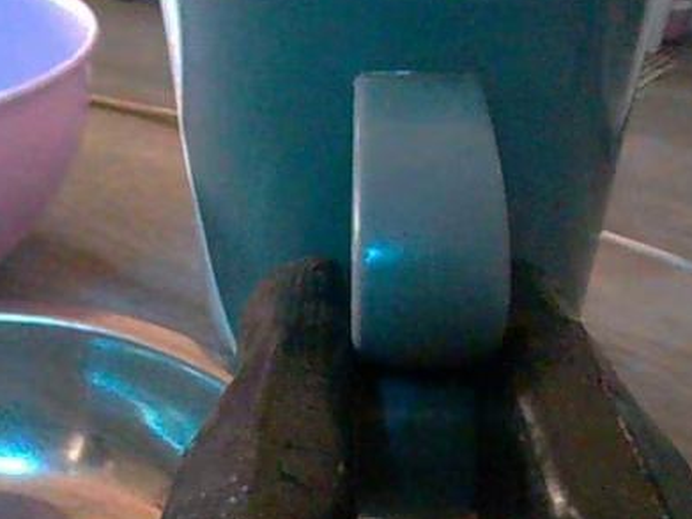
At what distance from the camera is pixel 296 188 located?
98 millimetres

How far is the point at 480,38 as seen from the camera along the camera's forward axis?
0.084m

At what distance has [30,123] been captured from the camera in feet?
0.493

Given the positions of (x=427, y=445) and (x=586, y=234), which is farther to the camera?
(x=586, y=234)

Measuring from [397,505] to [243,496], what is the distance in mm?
25

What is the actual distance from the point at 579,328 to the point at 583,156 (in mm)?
37

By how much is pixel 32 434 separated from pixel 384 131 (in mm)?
102

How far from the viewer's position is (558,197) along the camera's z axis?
104mm

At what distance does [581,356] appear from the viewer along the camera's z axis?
2.77 inches

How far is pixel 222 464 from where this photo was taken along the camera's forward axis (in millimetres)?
61

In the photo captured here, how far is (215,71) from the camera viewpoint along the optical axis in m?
0.100

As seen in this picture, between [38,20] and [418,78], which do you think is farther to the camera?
[38,20]

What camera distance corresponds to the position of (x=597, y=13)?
3.52 inches

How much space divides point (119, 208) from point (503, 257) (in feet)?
0.602

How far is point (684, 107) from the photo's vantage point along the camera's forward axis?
1.175ft

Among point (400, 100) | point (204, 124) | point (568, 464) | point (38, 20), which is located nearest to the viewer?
point (568, 464)

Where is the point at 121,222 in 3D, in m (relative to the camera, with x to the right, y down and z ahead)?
(-0.069, -0.012, 0.222)

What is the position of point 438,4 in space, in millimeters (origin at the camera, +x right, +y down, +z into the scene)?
(11, -29, 82)

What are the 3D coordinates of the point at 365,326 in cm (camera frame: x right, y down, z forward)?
(0.2, 0.7, 7.1)

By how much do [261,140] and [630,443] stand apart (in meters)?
0.061

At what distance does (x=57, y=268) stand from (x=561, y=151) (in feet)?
0.492

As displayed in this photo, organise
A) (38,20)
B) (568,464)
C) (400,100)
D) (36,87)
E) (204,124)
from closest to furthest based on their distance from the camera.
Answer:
(568,464)
(400,100)
(204,124)
(36,87)
(38,20)

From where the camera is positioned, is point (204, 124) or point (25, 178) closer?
point (204, 124)
